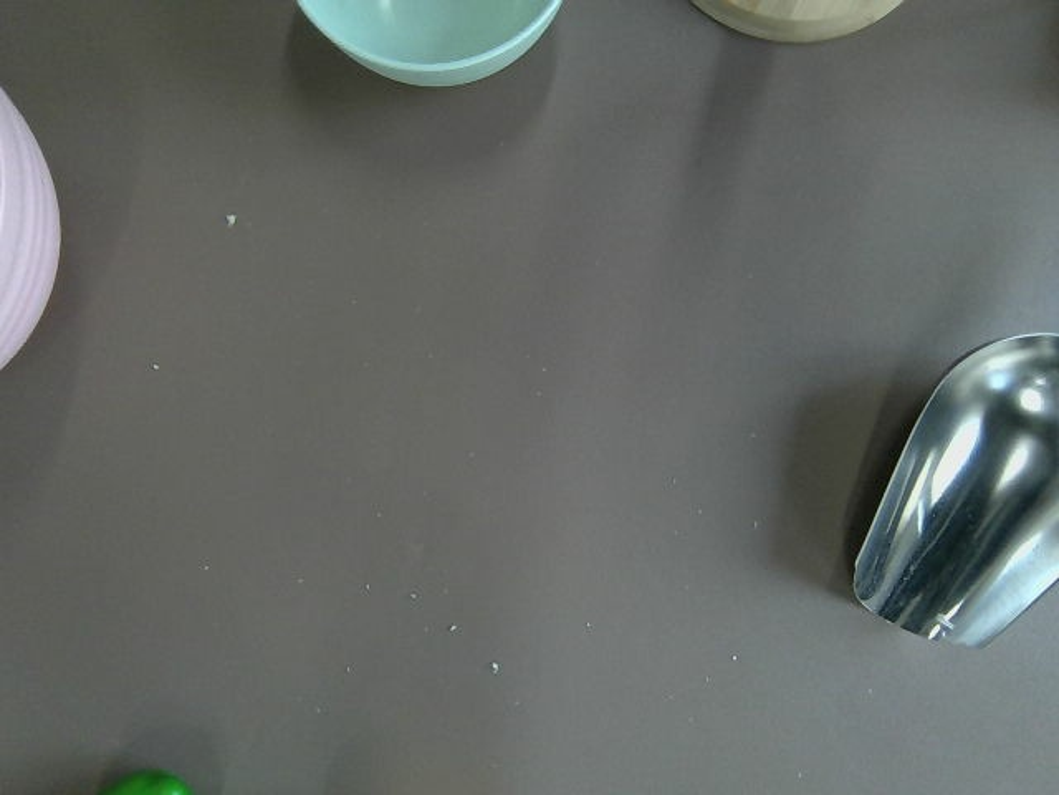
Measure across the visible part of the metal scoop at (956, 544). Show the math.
Actual size ≈ 12.6 cm
Edge pixels: (956, 363), (956, 643)
Apparent size = 643 - 363 = 280 px
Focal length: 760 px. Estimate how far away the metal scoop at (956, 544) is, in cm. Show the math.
Distance = focal length · actual size / apparent size = 760 · 12.6 / 280 = 34.2 cm
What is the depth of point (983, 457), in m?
0.345
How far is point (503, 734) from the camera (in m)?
0.361
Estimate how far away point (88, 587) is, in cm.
37.1
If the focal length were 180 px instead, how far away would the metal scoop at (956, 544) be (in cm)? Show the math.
Distance = focal length · actual size / apparent size = 180 · 12.6 / 280 = 8.1 cm
